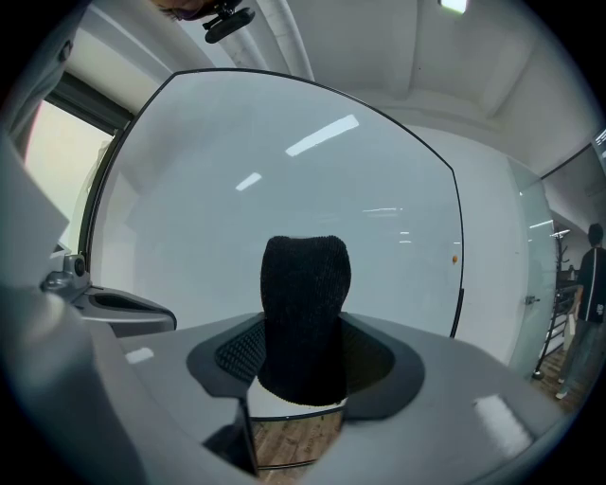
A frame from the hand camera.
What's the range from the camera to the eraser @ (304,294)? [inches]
The eraser @ (304,294) sits about 4 inches away.
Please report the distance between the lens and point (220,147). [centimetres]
Point (220,147) sits about 22 centimetres away.
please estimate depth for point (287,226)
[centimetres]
It's roughly 24 centimetres from the lens.
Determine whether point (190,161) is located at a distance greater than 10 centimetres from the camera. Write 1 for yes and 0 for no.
1
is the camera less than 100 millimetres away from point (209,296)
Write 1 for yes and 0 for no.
0
